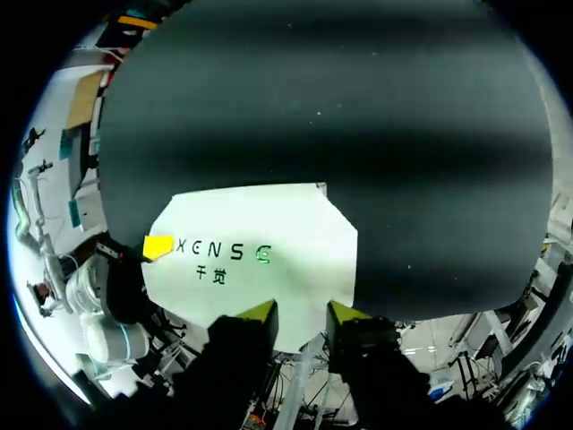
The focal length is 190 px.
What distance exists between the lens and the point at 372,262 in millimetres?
212

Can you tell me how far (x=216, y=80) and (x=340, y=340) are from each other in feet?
1.025

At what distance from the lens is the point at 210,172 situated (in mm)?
225

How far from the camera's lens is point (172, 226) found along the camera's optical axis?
0.201 m

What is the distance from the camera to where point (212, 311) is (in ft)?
0.500

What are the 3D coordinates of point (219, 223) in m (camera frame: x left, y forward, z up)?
(0.083, 0.183, 0.007)

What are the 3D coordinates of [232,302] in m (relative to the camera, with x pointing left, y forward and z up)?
(0.061, 0.153, -0.065)

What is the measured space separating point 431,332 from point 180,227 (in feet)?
5.735

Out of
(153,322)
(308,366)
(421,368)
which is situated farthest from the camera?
(153,322)

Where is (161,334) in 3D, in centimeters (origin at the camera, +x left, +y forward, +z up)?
(183.4, 169.7, -139.2)

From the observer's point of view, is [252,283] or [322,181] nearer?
[252,283]

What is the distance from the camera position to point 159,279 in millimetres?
175

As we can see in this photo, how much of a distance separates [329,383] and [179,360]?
3835 millimetres

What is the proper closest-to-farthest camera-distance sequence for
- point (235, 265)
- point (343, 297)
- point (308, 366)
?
point (343, 297) < point (235, 265) < point (308, 366)

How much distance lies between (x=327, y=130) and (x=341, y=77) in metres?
0.068

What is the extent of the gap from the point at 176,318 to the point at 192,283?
2.663 metres

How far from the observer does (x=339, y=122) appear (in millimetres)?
170

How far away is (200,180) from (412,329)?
148.3 centimetres

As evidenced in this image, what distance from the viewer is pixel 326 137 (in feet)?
0.588

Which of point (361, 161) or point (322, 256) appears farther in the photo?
point (361, 161)

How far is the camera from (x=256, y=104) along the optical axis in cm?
18.2

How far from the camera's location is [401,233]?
0.192 meters
